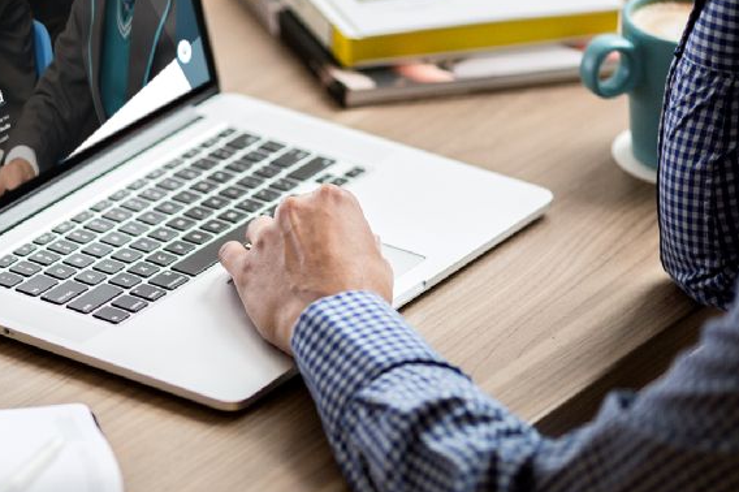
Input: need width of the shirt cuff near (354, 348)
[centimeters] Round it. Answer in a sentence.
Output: A grasp on the shirt cuff near (354, 348) requires a jaw opening of about 6 centimeters.
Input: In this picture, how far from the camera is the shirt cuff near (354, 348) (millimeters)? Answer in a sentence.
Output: Looking through the camera, the shirt cuff near (354, 348) is about 1244 millimeters away.
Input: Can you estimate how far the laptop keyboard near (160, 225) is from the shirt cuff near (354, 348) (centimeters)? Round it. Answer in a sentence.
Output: The actual distance between the shirt cuff near (354, 348) and the laptop keyboard near (160, 225) is close to 21 centimeters.
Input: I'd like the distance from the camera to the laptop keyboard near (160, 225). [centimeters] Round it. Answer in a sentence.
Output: From the viewpoint of this photo, the laptop keyboard near (160, 225) is 142 centimeters away.
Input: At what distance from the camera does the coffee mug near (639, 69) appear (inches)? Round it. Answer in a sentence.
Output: The depth of the coffee mug near (639, 69) is 59 inches.
